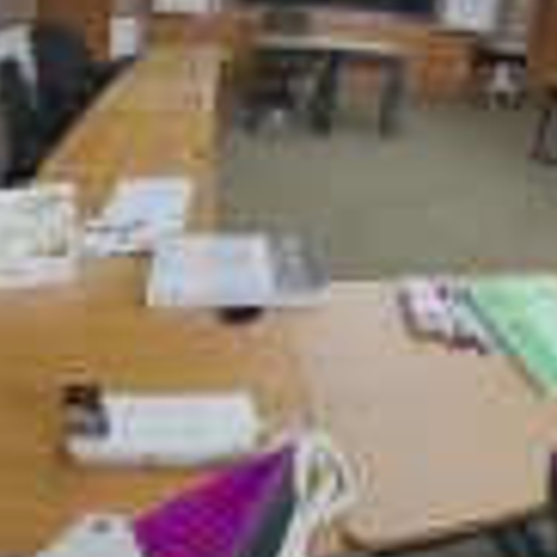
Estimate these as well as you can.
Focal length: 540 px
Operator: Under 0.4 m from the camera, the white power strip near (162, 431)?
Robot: No
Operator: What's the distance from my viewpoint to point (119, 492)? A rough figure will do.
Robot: 0.54 m
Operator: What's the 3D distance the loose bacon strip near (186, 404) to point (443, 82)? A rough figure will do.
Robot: I can't see the loose bacon strip here.
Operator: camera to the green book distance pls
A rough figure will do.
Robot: 0.78 m
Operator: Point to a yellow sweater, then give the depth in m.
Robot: I can't find the yellow sweater in this picture.
